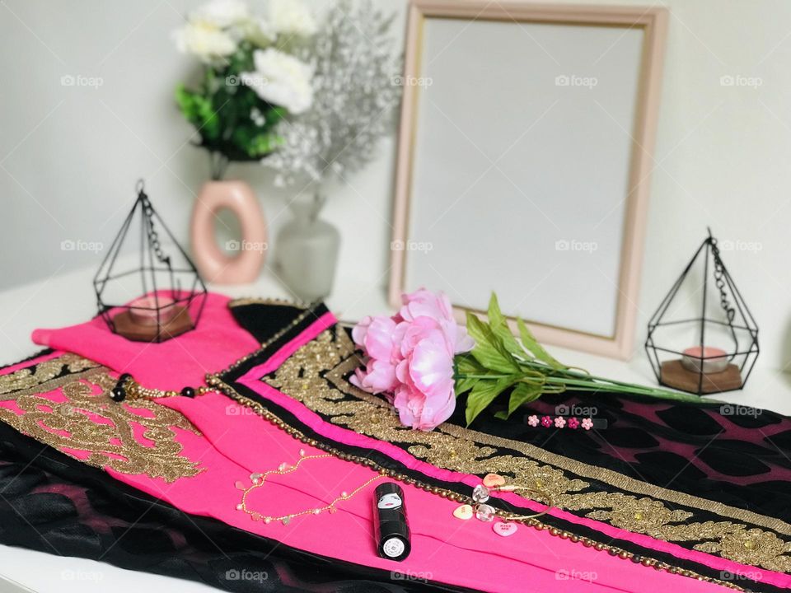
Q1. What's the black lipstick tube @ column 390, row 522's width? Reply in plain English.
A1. A gripper closing on the black lipstick tube @ column 390, row 522 needs an opening of about 21mm.

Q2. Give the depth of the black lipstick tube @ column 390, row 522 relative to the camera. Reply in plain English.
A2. The black lipstick tube @ column 390, row 522 lies at roughly 848mm from the camera.

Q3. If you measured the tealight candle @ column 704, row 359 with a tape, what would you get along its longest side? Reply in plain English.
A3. From one end to the other, the tealight candle @ column 704, row 359 is roughly 37mm.

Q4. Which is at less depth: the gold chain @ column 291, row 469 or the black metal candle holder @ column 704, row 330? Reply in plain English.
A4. In the comparison between the gold chain @ column 291, row 469 and the black metal candle holder @ column 704, row 330, the closer to the camera is the gold chain.

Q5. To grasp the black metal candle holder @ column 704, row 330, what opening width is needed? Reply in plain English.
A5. The black metal candle holder @ column 704, row 330 has a width of 93mm.

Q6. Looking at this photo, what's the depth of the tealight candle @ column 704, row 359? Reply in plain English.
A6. The distance from the camera to the tealight candle @ column 704, row 359 is 1071mm.

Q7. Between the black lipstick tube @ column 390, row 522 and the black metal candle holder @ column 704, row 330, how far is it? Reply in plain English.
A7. The direct distance between the black metal candle holder @ column 704, row 330 and the black lipstick tube @ column 390, row 522 works out to 417mm.

